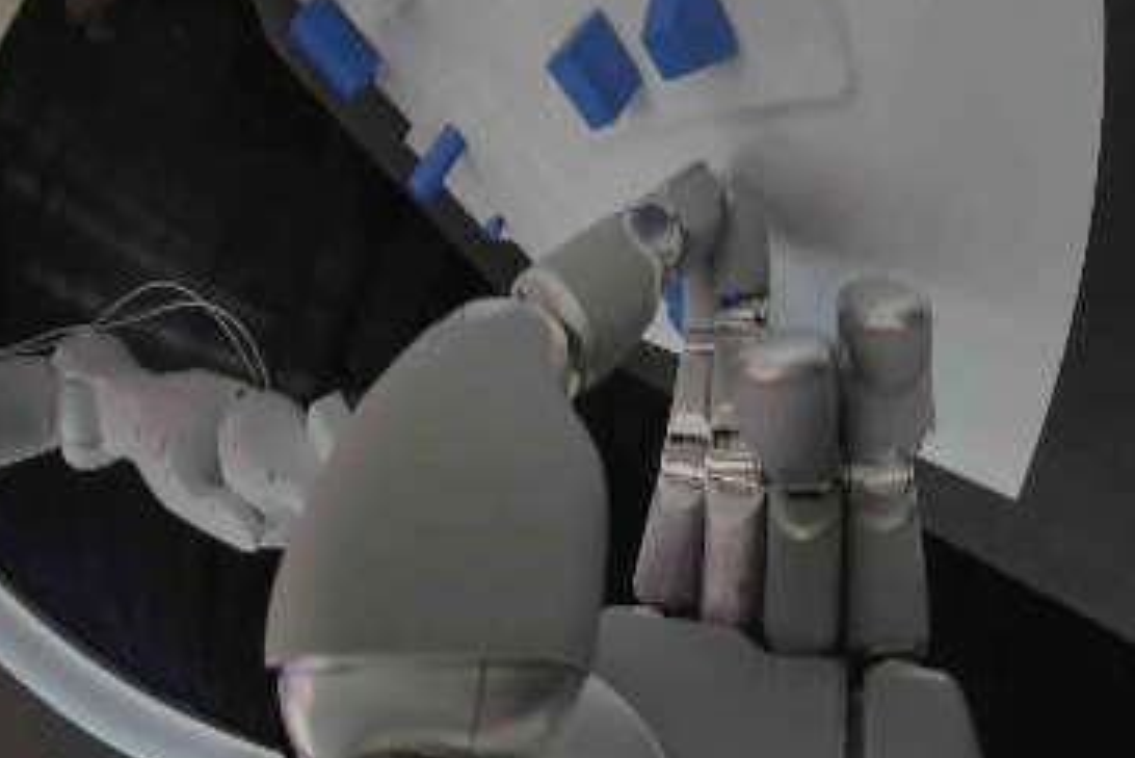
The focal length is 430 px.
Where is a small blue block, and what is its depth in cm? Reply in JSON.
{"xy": [597, 70], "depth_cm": 9.9}
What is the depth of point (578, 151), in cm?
17.4
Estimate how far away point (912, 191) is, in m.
0.087
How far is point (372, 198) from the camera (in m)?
0.582
